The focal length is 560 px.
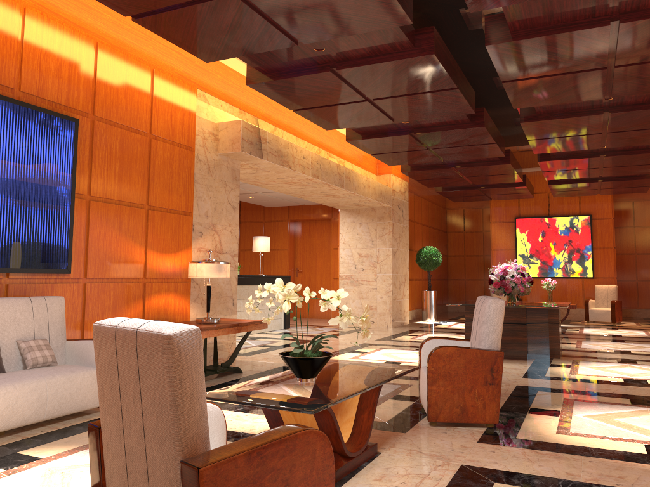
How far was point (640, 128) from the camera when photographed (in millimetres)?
8098

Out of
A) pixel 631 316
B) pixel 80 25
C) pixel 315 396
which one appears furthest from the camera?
pixel 631 316

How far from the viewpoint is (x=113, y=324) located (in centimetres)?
193

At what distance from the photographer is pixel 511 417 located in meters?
4.52

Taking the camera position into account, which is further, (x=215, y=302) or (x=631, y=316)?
(x=631, y=316)

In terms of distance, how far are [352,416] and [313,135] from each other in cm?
704

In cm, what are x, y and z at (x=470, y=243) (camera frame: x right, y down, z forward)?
(485, 76, 1882)

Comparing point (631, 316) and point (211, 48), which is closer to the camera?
point (211, 48)

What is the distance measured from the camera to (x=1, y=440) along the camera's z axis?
12.5 ft

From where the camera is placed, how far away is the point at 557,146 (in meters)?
9.26

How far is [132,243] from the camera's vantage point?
5.93 meters

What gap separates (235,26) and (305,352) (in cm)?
298

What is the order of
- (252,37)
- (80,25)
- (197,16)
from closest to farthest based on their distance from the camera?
(197,16)
(252,37)
(80,25)

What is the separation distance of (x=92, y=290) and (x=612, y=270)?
1380 centimetres

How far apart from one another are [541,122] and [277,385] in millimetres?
6094

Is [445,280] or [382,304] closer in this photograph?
[382,304]

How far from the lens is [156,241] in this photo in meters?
6.27

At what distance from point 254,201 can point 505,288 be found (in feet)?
23.4

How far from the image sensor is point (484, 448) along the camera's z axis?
12.1 feet

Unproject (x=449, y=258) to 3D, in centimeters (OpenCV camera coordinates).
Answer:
(423, 127, 1906)

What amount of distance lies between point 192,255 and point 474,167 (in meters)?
6.30

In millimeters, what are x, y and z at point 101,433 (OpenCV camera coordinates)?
(-807, 767, 2029)

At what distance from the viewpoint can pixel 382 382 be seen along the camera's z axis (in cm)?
337
